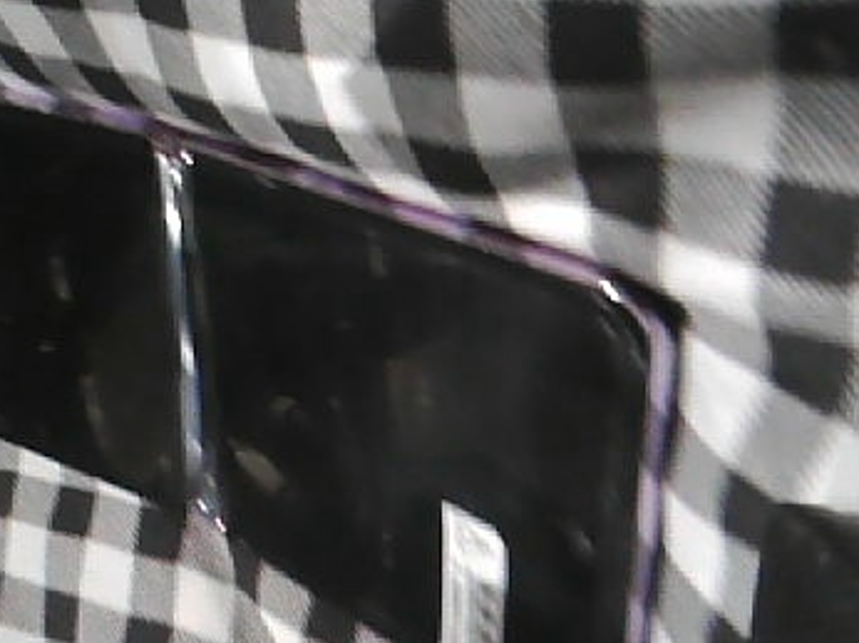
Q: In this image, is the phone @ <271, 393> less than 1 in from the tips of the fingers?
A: No
